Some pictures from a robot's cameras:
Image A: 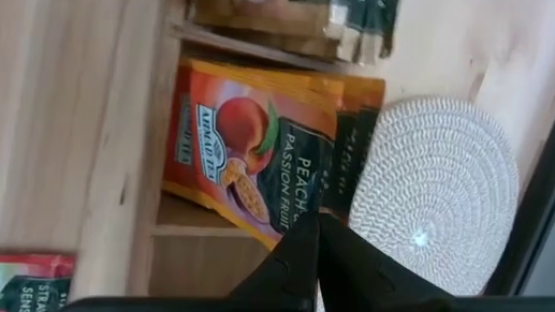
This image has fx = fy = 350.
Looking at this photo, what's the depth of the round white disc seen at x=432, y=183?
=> Maybe 9.5 inches.
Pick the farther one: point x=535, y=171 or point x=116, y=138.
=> That would be point x=535, y=171.
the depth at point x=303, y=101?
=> It's 4.9 inches away.
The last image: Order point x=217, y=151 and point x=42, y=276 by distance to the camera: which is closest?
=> Point x=217, y=151, it seems.
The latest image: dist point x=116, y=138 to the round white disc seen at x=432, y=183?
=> Looks like 7.9 inches.
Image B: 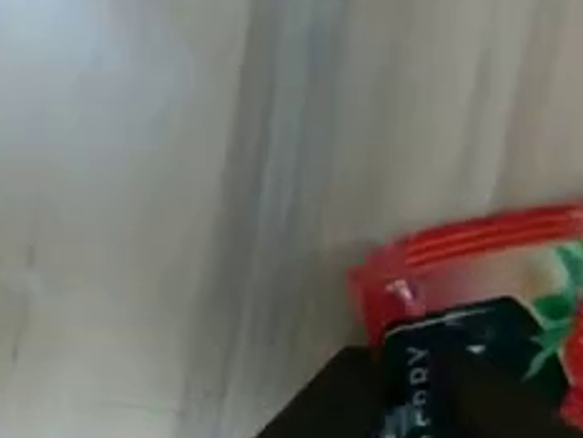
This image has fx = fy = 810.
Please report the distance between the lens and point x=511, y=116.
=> 3.5 inches from the camera.
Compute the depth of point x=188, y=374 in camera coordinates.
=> 3.8 inches or so.
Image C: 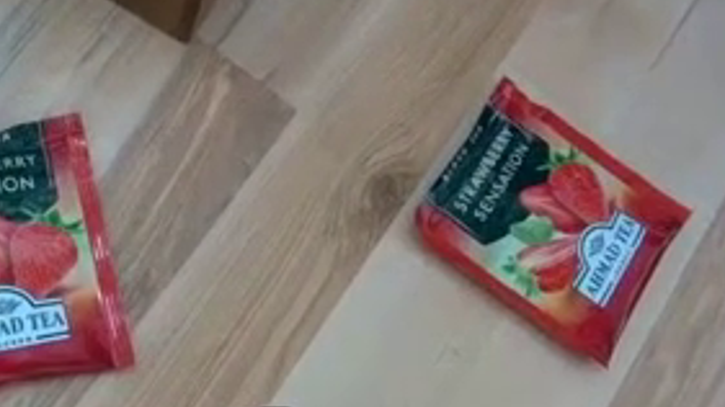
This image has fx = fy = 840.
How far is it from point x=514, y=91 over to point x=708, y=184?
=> Estimated: 2.9 inches.
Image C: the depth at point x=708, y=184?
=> 12.1 inches from the camera.
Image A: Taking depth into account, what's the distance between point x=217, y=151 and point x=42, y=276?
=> They're about 4.4 inches apart.
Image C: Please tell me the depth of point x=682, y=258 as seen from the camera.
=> Looks like 11.6 inches.
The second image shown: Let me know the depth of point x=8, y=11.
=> 3.3 inches from the camera.
